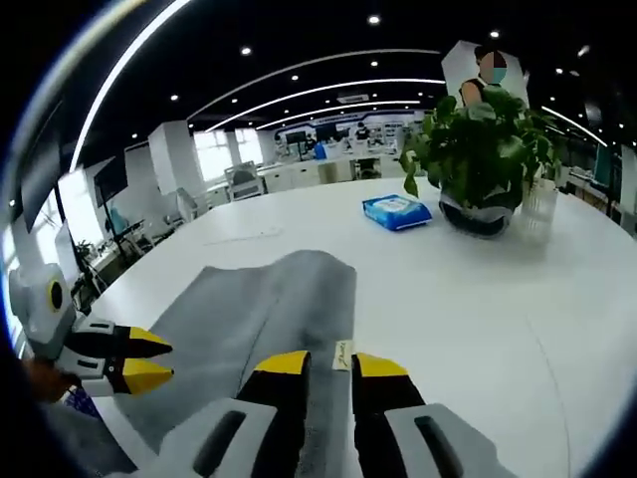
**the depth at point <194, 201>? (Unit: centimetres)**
about 230.0 centimetres

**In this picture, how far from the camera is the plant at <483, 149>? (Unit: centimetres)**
about 24.9 centimetres

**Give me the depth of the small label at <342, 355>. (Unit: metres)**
about 0.203 metres

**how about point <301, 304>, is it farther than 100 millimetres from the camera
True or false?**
true

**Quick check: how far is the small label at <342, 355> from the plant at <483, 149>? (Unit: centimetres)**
about 37.8 centimetres

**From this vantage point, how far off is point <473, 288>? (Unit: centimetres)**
about 24.2 centimetres

